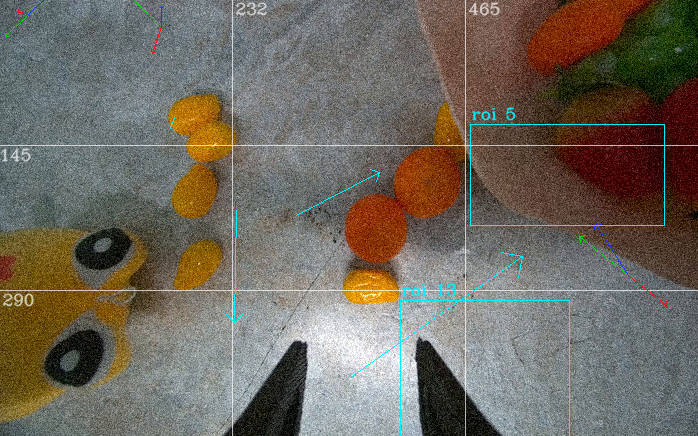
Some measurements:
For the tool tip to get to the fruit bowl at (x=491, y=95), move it 86 mm right, 81 mm up and 109 mm forward.
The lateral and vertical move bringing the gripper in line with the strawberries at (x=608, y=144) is 131 mm right and 61 mm up.
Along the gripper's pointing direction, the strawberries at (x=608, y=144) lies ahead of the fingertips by 66 mm.
